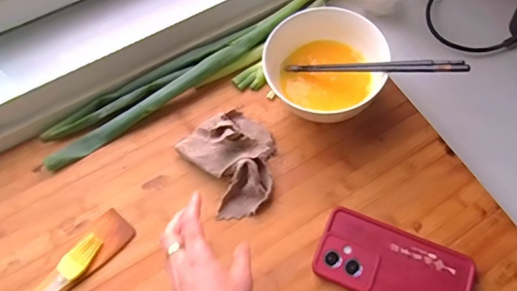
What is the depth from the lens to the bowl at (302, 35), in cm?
57.6
